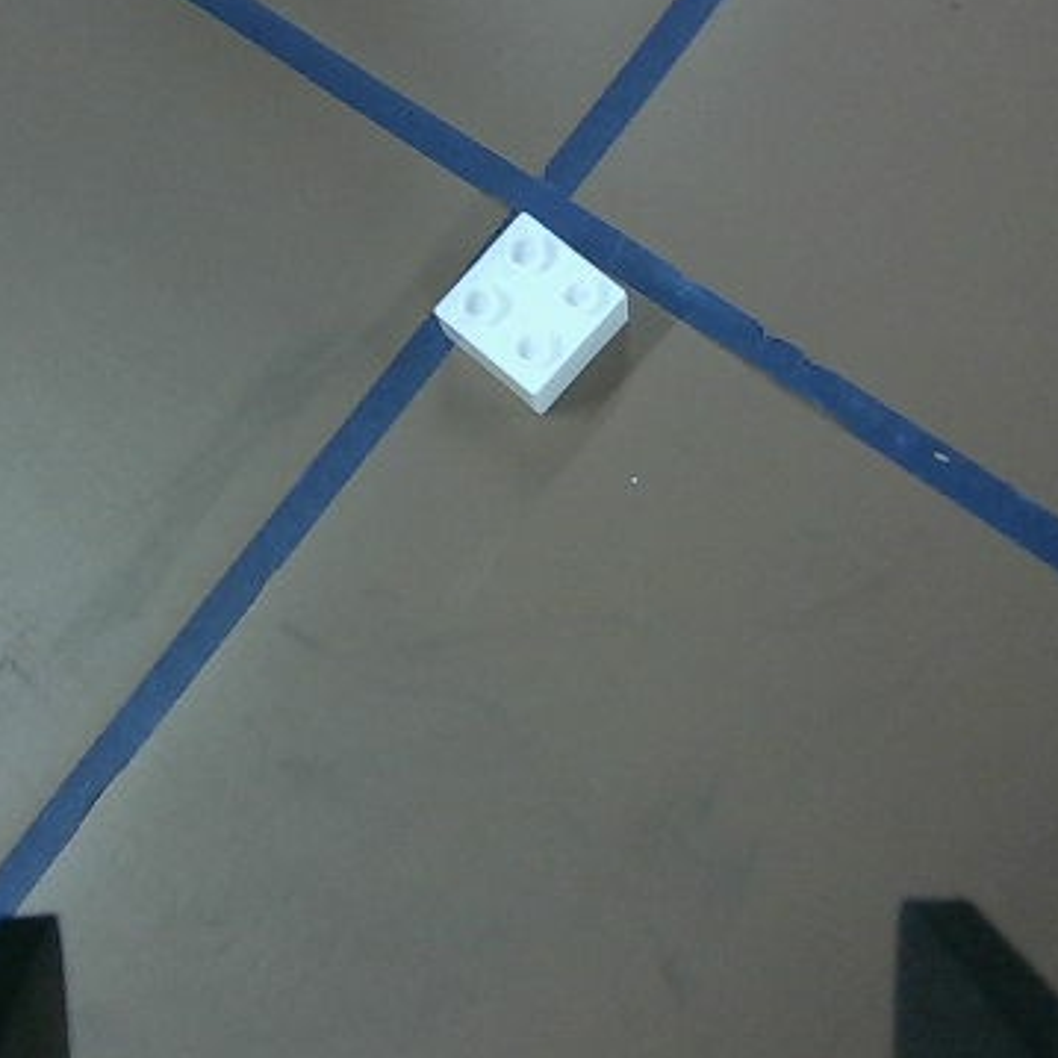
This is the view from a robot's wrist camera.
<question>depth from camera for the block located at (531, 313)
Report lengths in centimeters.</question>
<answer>Approximately 31.2 centimeters.</answer>
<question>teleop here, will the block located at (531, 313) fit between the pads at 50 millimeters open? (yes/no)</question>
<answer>yes</answer>
